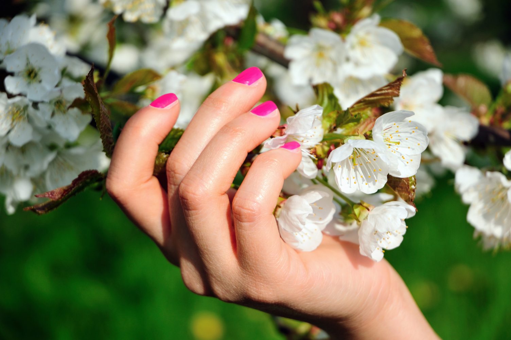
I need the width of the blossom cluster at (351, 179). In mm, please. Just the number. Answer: 61
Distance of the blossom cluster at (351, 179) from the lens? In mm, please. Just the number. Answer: 231
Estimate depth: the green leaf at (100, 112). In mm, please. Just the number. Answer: 234
